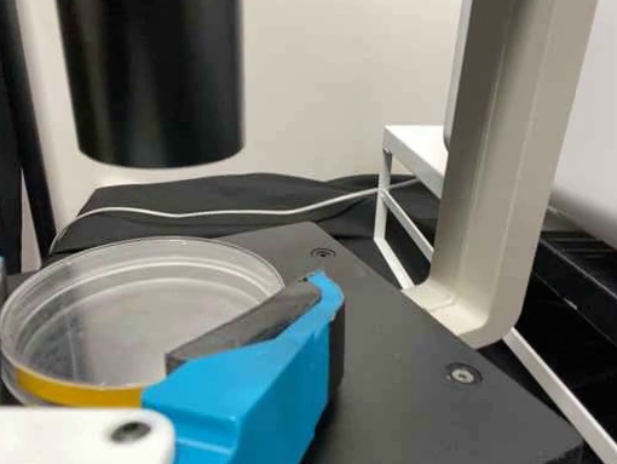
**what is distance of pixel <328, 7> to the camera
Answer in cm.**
Roughly 75.7 cm

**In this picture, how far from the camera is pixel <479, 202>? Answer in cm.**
Roughly 21.6 cm

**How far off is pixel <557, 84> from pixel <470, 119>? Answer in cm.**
Roughly 3.4 cm

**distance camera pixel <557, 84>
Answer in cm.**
Roughly 18.7 cm

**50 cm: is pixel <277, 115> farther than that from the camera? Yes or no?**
Yes

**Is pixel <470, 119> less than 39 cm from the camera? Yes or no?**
Yes

